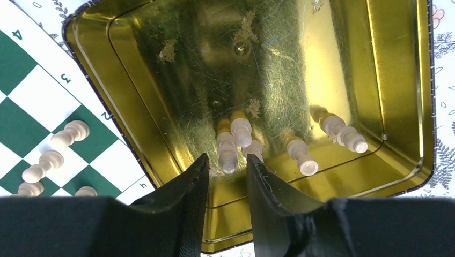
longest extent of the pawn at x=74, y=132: 0.027 m
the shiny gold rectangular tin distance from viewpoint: 0.163 m
